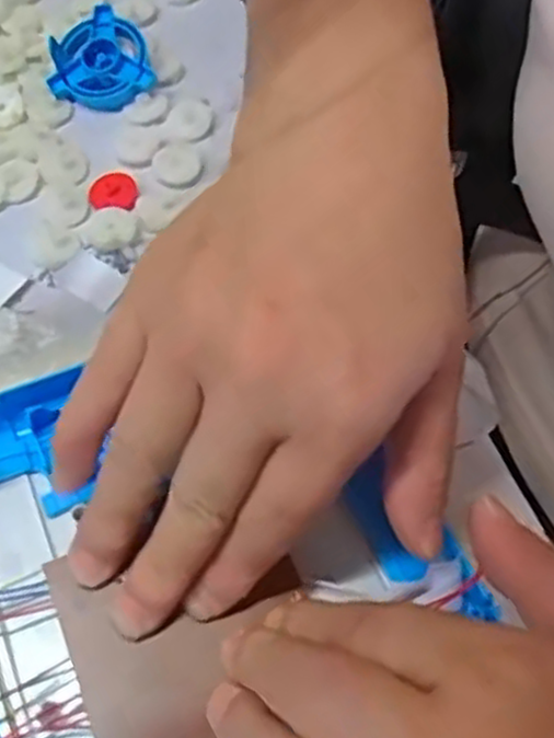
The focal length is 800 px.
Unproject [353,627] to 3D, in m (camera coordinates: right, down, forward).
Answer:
(0.018, 0.064, 0.203)

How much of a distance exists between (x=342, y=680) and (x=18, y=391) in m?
0.145

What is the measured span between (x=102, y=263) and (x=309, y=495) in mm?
186

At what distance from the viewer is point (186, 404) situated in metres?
0.209

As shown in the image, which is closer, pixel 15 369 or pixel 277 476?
pixel 277 476

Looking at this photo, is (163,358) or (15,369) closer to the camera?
(163,358)

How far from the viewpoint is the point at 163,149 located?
38.5 cm

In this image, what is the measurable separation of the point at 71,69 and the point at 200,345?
26.2 cm

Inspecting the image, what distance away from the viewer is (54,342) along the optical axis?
321 millimetres

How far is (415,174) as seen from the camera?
0.215 meters

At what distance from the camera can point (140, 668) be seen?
0.792ft

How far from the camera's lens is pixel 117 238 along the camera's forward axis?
357 mm

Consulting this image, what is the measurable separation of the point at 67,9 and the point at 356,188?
315mm

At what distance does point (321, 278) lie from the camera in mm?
199

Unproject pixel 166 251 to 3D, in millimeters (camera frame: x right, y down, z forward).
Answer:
(-30, -32, 213)

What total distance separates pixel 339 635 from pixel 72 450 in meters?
0.088

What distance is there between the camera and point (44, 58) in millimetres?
415

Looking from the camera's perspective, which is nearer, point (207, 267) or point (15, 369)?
point (207, 267)

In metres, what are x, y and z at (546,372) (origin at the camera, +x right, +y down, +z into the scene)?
(0.118, 0.001, 0.363)

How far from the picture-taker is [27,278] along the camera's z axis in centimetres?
34.5
